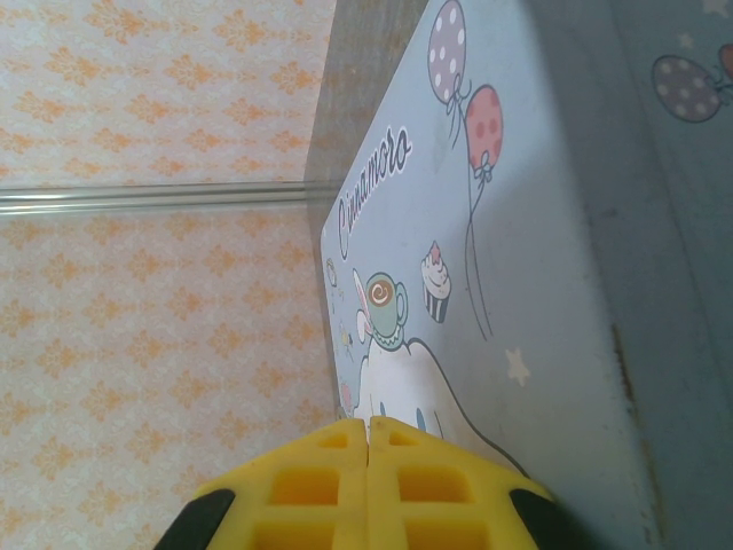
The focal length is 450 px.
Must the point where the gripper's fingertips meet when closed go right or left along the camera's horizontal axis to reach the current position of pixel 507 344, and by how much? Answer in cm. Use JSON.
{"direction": "right", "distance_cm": 2.2}

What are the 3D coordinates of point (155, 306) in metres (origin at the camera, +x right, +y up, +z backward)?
(-0.356, -0.058, -0.734)

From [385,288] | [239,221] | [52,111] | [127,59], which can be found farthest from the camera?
[239,221]

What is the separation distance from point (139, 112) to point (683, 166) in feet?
2.19

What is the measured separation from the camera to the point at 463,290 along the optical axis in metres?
0.08

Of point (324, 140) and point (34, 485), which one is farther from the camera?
point (34, 485)

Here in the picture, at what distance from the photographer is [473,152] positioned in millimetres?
76

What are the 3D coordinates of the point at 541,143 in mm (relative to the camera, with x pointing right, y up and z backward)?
(23, 17, -61)

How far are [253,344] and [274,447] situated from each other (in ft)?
0.56

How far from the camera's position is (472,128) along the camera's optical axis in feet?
0.25

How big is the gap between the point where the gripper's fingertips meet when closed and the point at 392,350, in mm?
34

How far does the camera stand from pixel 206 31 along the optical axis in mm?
489

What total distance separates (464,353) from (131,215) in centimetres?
81.7

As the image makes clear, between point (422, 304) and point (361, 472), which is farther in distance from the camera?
point (422, 304)

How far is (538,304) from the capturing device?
6.4 cm

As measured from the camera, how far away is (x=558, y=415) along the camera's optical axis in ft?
0.20

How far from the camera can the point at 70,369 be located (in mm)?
674

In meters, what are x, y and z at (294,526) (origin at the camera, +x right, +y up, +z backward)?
(-0.010, -0.033, -0.058)

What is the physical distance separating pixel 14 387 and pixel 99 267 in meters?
0.21

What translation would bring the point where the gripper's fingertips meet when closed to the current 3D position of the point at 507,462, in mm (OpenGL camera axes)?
(23, 3, 18)

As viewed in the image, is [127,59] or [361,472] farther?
[127,59]

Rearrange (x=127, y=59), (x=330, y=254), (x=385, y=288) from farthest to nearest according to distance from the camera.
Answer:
(x=127, y=59)
(x=330, y=254)
(x=385, y=288)

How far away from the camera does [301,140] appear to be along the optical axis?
2.330 ft

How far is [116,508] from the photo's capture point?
63.4 centimetres

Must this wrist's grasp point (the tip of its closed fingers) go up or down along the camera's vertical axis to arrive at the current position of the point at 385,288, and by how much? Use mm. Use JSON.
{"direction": "up", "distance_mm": 31}

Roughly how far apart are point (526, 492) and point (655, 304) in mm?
31
